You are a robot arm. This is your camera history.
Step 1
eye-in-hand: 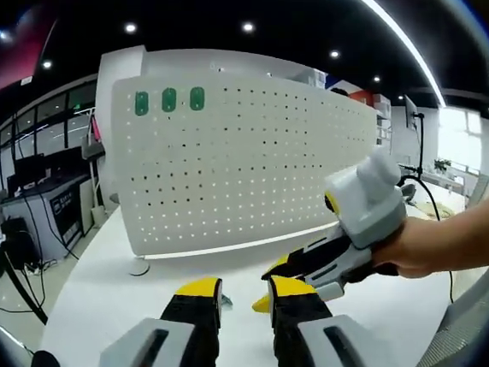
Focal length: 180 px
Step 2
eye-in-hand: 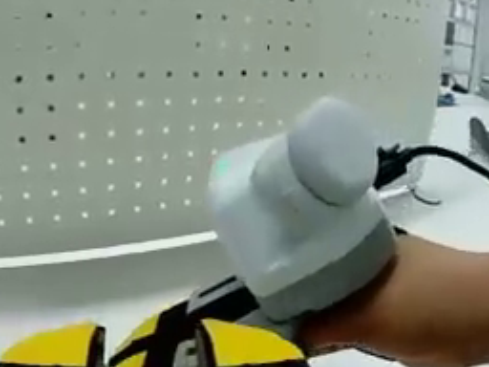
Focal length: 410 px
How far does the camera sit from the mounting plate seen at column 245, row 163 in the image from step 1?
0.352 m.
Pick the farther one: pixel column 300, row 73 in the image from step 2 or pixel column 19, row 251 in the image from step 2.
Pixel column 300, row 73 in the image from step 2.
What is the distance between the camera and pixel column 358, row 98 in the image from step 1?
3.542 m.
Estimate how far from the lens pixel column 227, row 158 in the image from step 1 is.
0.338 m.
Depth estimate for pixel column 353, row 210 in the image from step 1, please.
0.127 m.
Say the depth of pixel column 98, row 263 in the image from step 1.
0.277 m.
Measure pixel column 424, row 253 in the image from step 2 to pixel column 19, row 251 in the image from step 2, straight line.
0.330 m.
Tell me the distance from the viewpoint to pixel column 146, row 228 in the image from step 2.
0.391 m.
